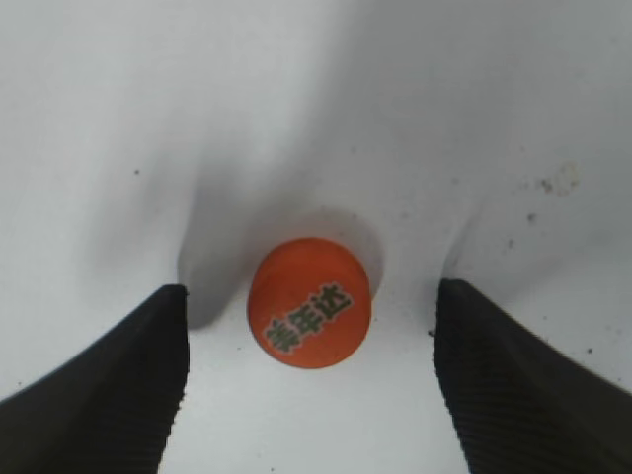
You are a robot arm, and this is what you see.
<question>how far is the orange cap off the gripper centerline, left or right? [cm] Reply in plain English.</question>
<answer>0.1cm left or so.</answer>
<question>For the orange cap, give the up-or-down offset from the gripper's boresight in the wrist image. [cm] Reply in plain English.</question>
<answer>1.6cm up in the tool frame.</answer>
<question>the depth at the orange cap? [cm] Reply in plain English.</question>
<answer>Maybe 10.4cm.</answer>
